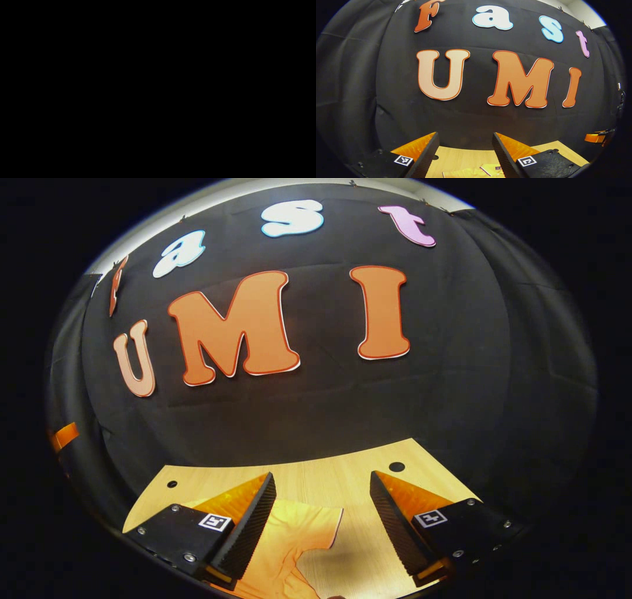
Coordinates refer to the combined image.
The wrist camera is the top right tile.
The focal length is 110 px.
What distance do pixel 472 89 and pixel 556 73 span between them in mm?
512

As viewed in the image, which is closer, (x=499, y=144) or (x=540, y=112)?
(x=499, y=144)

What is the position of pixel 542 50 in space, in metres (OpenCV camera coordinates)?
(0.395, -0.244, 0.481)

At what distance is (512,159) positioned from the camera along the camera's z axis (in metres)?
0.075

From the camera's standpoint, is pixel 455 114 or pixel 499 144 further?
pixel 455 114

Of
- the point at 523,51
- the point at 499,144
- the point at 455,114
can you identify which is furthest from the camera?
the point at 455,114

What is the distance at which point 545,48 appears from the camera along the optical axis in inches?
18.76

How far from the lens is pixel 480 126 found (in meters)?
0.595

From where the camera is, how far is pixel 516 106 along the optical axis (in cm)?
54.6

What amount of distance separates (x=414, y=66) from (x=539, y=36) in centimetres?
79.9

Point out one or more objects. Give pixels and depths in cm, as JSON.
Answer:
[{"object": "black cloth wall", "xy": [466, 119], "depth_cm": 59.4}]

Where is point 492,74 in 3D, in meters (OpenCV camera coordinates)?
(0.095, -0.082, 0.537)

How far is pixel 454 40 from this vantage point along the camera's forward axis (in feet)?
1.780

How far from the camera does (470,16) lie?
0.510m

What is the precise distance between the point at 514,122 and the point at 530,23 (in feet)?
2.268

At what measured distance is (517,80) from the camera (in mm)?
506

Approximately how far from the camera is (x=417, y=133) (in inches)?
25.16

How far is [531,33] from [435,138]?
68.7cm
